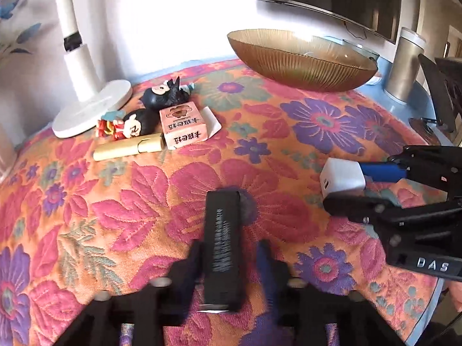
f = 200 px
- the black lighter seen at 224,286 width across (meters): 0.02
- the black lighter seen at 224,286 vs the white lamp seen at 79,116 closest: black lighter
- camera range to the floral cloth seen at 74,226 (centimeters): 14
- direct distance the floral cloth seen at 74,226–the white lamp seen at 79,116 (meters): 0.19
